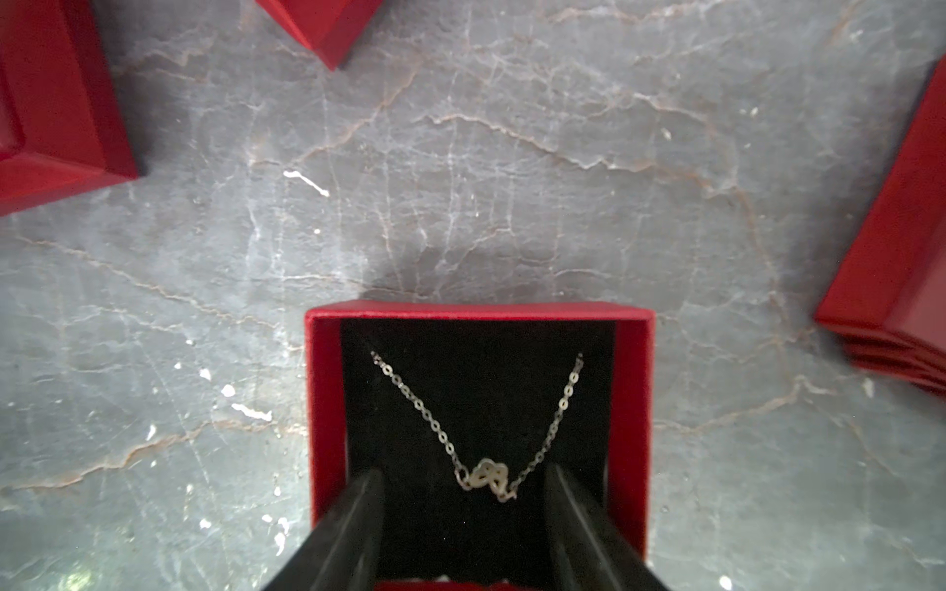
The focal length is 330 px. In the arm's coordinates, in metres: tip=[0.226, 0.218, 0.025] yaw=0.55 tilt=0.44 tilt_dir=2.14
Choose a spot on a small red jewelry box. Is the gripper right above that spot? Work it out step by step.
Small red jewelry box: pixel (327, 410)
Going straight down, the gripper lands at: (466, 458)
Offset right in the image ~ -0.040 m
Offset up in the image ~ 0.019 m
Image right, in the arm's axes = (cos(yaw), sin(yaw)) = (cos(0.55), sin(0.55)) = (0.853, 0.523)
Image up, in the arm's axes = (-sin(yaw), cos(yaw)) = (-0.523, 0.853)
Move = offset right * image right + offset up * image up = -0.040 * (0.853, 0.523) + 0.019 * (-0.523, 0.853) = (-0.044, -0.005) m
Target = tip + move = (0.226, 0.218) + (-0.044, -0.005) = (0.182, 0.213) m
Length of the move = sqrt((-0.044)**2 + (-0.005)**2) = 0.044 m
Lined up (within 0.02 m)? 0.044 >= 0.02, so no
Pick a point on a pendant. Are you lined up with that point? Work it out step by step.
Pendant: pixel (486, 475)
Going straight down, the gripper lands at: (466, 458)
Offset right in the image ~ 0.007 m
Offset up in the image ~ -0.006 m
Image right, in the arm's axes = (cos(yaw), sin(yaw)) = (cos(0.55), sin(0.55)) = (0.853, 0.523)
Image up, in the arm's axes = (-sin(yaw), cos(yaw)) = (-0.523, 0.853)
Move = offset right * image right + offset up * image up = 0.007 * (0.853, 0.523) + (-0.006) * (-0.523, 0.853) = (0.009, -0.001) m
Target = tip + move = (0.226, 0.218) + (0.009, -0.001) = (0.235, 0.217) m
Length of the move = sqrt(0.009**2 + (-0.001)**2) = 0.009 m
Lined up (within 0.02 m)? 0.009 < 0.02, so yes
